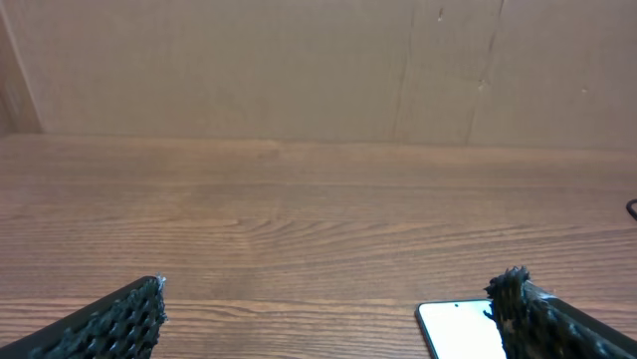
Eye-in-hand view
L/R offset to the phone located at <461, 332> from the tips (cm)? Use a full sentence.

Relative to the jaws, the side-to-side position of the phone located at <461, 332> is 12.1 cm right.

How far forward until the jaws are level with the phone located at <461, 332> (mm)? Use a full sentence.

Along the tool axis, the phone located at <461, 332> sits beyond the tool tip by 117 mm.

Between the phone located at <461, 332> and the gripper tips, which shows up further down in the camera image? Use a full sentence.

In the camera image, the phone located at <461, 332> appears further down.

